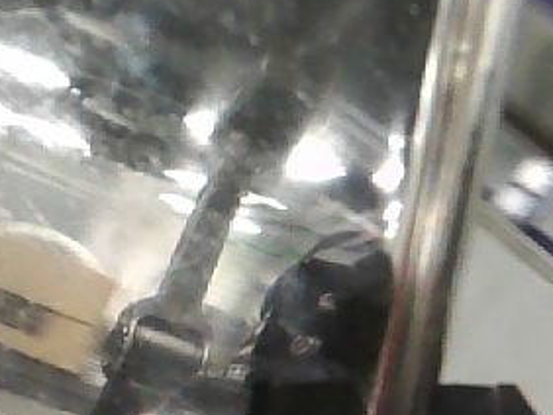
the spot at pixel (6, 380) depth from viewpoint: 161 mm.
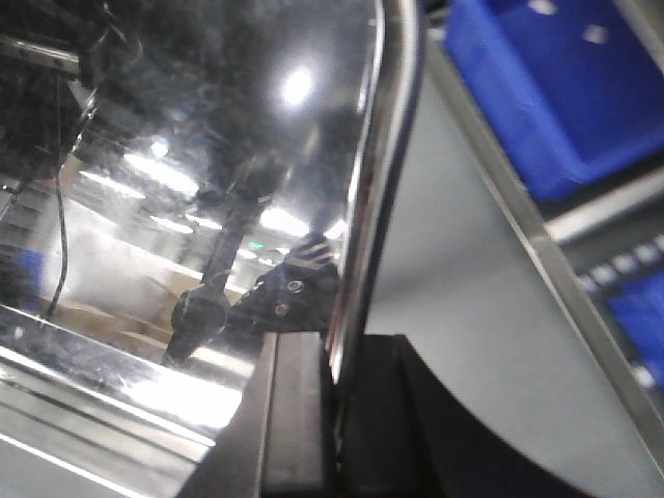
the blue plastic bin seen at (560, 93) depth from viewpoint: 905 mm.
